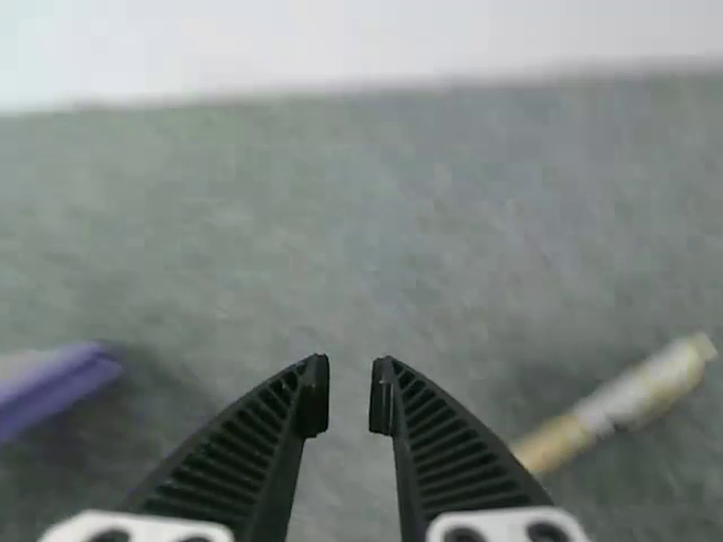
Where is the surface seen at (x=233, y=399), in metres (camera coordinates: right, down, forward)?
(-0.072, 0.066, 0.264)

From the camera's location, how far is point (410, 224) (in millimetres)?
312

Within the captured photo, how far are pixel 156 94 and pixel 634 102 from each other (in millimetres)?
366

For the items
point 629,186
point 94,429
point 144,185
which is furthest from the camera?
point 144,185

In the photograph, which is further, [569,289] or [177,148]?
[177,148]

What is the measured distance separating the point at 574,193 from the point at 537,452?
0.524 ft

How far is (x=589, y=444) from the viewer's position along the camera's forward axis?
0.230m

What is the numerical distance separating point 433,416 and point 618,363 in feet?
0.596

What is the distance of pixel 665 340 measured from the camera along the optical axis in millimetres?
252

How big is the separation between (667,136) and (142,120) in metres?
0.380

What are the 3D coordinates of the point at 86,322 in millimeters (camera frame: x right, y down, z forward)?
(-169, 30, 302)

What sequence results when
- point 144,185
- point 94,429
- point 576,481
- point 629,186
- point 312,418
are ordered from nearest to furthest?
point 312,418 → point 576,481 → point 94,429 → point 629,186 → point 144,185

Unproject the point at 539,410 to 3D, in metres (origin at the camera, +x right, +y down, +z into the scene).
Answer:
(0.079, 0.065, 0.241)

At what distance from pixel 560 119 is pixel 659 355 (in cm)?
17.4

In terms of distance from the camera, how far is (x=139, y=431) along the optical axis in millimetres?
261

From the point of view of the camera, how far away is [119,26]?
39.9 cm

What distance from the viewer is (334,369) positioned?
0.872ft

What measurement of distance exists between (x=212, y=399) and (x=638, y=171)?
0.919 feet

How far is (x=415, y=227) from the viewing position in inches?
12.23

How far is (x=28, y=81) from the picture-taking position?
447 millimetres

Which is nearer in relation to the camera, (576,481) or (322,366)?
(322,366)

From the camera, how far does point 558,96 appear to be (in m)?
0.358

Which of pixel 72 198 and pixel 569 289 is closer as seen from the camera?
pixel 569 289
